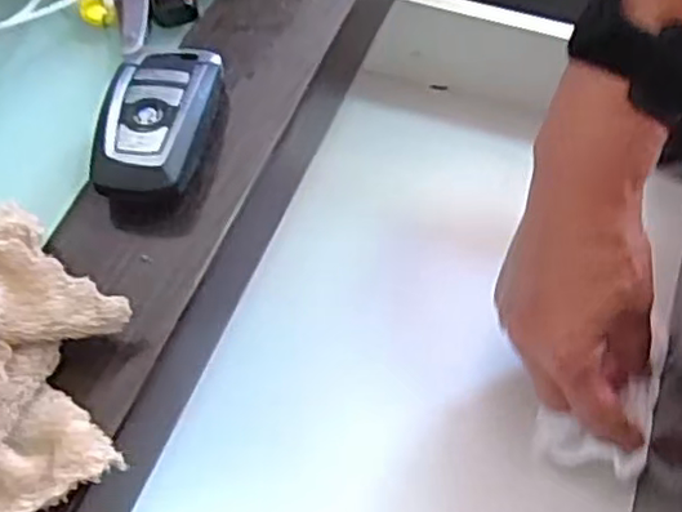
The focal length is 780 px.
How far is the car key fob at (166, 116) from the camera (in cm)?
29.8
